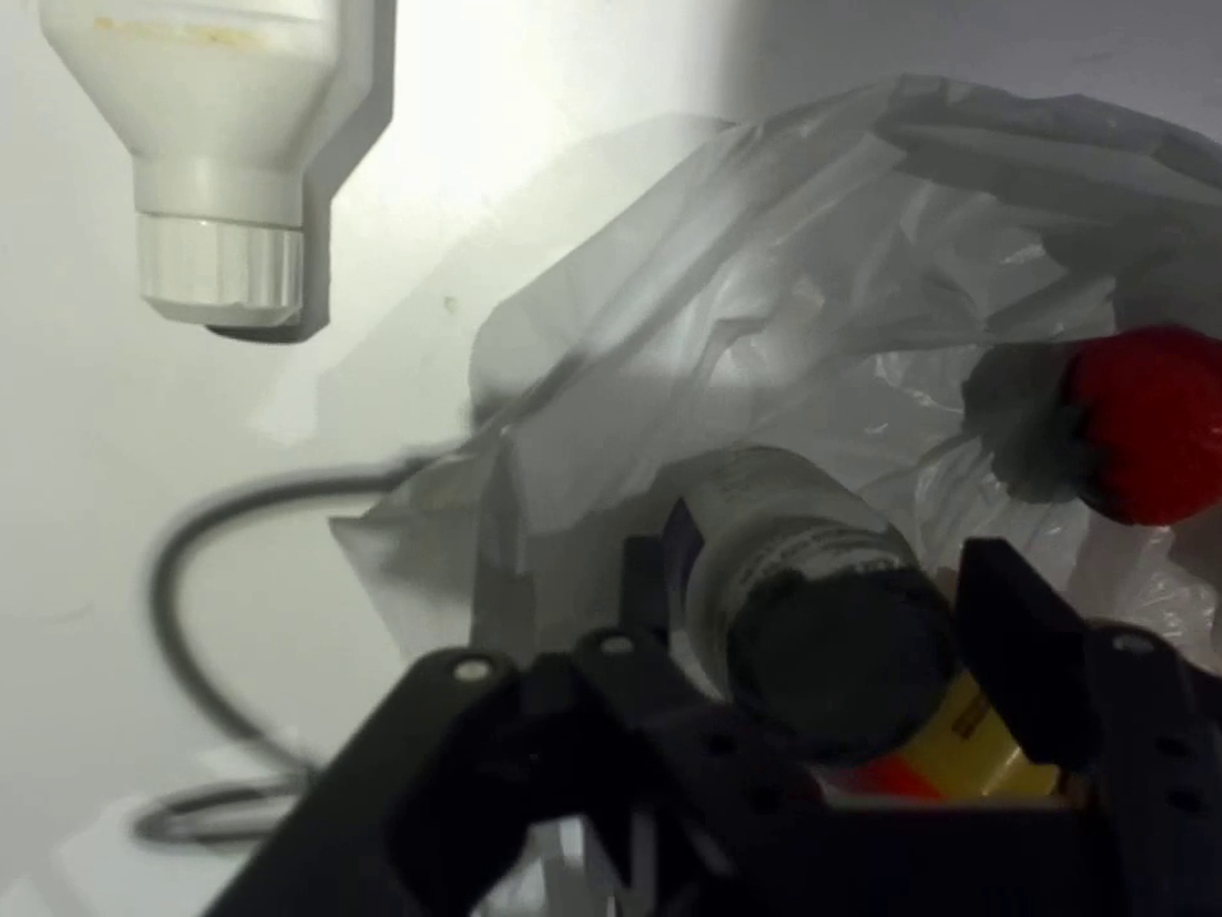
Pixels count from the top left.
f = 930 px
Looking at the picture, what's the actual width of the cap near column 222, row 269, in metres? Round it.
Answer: 0.02 metres
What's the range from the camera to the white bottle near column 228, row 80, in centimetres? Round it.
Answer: 18 centimetres
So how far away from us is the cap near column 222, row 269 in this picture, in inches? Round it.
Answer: 7 inches
